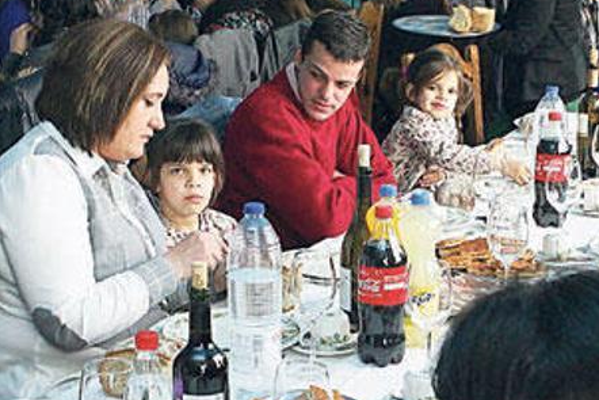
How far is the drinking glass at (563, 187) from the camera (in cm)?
311.6
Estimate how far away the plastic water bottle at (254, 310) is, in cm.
208.4
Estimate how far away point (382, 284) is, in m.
2.084
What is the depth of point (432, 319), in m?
2.170
